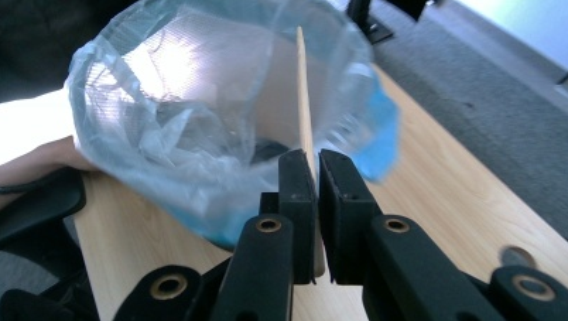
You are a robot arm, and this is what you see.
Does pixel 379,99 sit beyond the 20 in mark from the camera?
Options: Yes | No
No

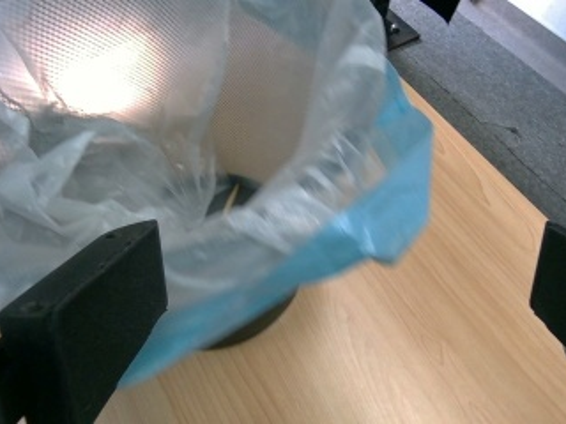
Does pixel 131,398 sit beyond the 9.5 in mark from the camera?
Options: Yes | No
Yes

